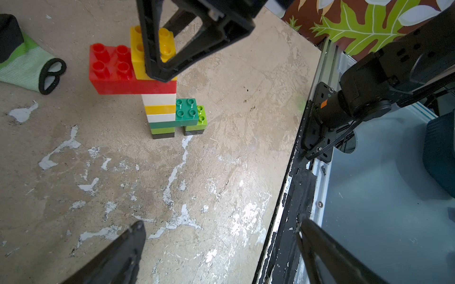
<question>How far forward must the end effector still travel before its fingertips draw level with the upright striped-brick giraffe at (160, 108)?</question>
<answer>Roughly 0.105 m ahead of the tips.</answer>
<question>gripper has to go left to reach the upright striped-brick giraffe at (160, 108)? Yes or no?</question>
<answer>yes</answer>
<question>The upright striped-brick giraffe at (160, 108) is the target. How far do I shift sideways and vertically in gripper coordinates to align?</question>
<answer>You'd move 0.070 m left and 0.039 m up.</answer>
